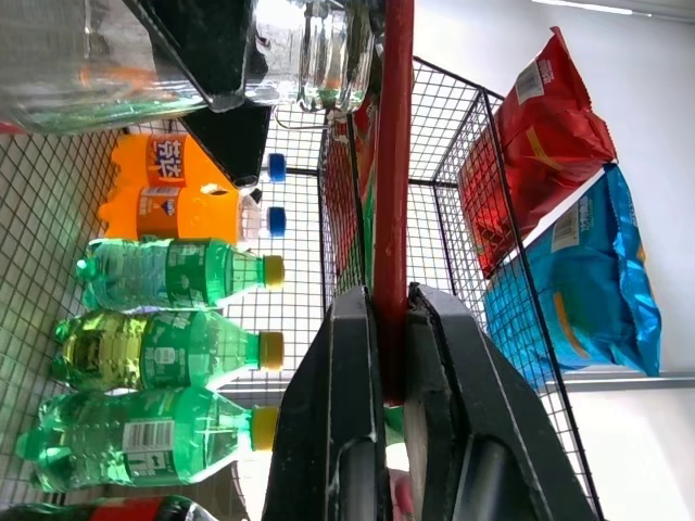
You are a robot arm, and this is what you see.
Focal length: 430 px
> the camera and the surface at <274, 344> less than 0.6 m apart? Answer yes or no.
yes
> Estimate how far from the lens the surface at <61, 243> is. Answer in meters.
Its depth is about 0.319 m.
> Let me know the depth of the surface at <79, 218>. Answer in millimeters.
Roughly 349 mm.
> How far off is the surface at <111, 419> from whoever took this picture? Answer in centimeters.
27.8 cm, roughly.
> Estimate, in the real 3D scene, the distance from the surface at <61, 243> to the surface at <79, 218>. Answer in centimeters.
Close to 3.8 cm.
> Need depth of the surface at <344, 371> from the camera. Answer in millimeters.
I'd say 67 mm.
